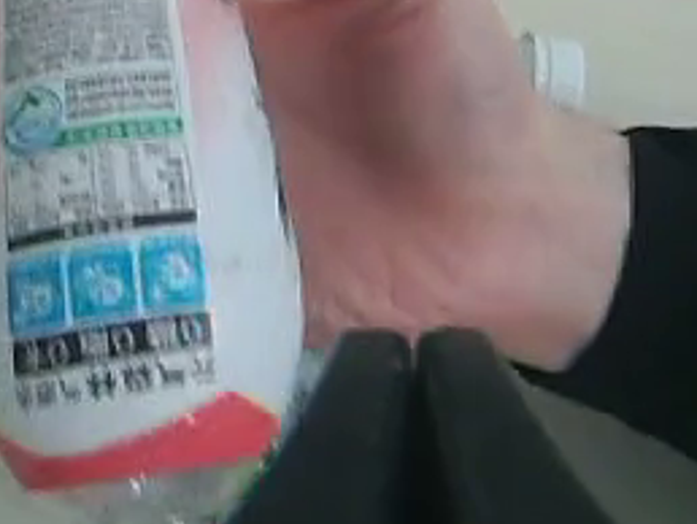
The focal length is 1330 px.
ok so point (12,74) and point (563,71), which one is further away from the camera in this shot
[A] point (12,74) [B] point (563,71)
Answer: [B]
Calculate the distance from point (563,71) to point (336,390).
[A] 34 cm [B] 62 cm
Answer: [A]
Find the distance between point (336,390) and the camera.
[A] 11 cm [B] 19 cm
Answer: [A]
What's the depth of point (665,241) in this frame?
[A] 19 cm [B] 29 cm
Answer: [B]
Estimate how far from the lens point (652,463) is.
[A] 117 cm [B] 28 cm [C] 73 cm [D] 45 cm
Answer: [D]
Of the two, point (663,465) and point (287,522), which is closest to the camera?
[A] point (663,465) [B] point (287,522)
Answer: [B]
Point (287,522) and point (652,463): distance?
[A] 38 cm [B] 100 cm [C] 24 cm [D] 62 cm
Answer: [A]
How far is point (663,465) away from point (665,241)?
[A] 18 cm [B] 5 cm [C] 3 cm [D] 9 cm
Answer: [A]
